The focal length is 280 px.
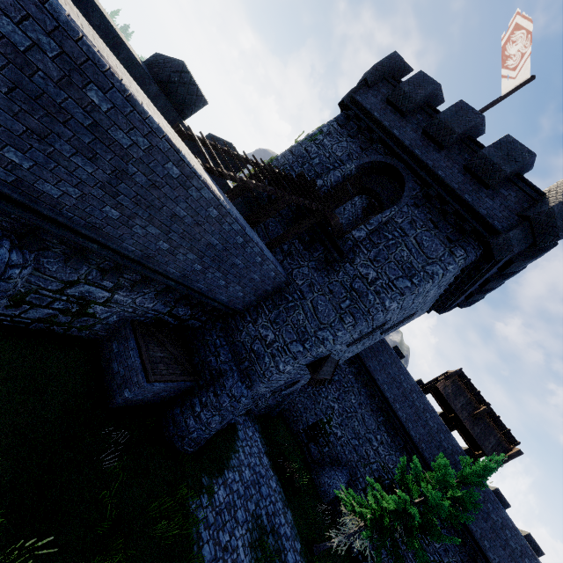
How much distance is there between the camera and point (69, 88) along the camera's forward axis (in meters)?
3.80

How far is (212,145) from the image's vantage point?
8.12 meters

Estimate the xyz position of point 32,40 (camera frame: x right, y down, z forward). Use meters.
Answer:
(-2.93, -2.82, 3.30)

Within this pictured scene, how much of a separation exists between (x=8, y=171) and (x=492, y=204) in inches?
538

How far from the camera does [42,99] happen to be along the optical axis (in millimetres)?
3764

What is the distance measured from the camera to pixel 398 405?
21578 mm

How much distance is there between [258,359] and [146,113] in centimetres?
953

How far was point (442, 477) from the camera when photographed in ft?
44.9

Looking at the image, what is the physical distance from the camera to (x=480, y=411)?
20703 millimetres

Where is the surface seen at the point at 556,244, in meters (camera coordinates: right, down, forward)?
(11.25, -1.53, 11.52)

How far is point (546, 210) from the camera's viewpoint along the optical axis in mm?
9555

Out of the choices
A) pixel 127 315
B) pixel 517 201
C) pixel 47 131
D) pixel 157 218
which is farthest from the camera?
pixel 517 201

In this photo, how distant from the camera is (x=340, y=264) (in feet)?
39.6

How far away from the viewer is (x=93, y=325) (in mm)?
9125

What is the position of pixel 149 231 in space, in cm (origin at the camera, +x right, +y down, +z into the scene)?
(-301, -114, 644)

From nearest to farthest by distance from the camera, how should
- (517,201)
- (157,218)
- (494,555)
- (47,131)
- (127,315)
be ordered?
(47,131)
(157,218)
(127,315)
(517,201)
(494,555)

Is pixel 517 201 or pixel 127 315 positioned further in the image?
pixel 517 201

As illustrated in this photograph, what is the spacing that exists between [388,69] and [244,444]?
20.3m

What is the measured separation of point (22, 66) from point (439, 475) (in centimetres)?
1923

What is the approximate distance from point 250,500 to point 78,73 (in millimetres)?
15444

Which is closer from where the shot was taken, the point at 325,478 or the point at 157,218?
the point at 157,218

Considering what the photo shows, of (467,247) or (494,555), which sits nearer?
(467,247)

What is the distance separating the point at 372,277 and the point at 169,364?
8592 mm
